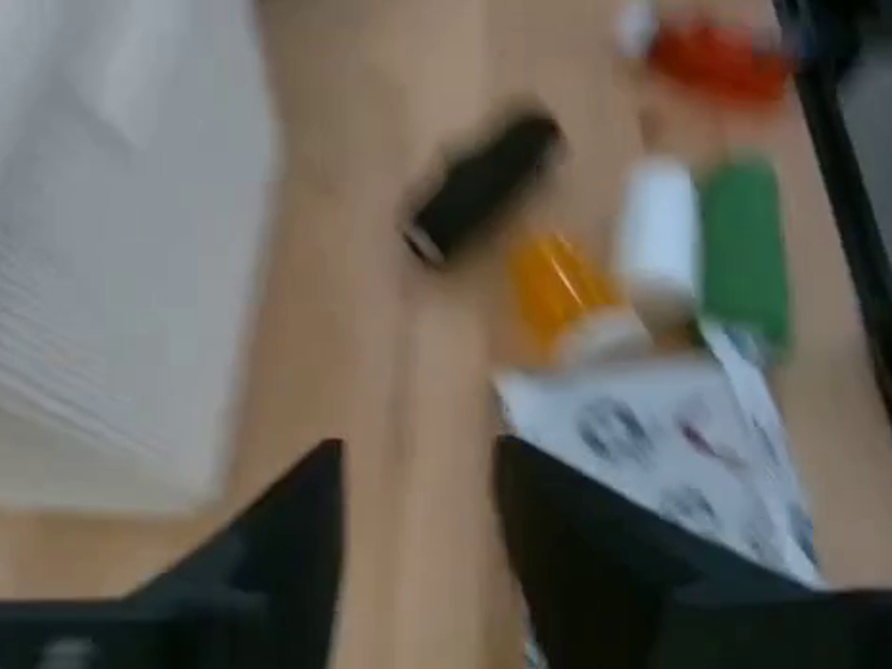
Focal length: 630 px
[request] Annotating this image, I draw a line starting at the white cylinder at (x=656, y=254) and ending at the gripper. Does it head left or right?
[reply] left
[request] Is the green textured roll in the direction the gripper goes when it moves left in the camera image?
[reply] no
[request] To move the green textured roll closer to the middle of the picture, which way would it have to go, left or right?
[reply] left
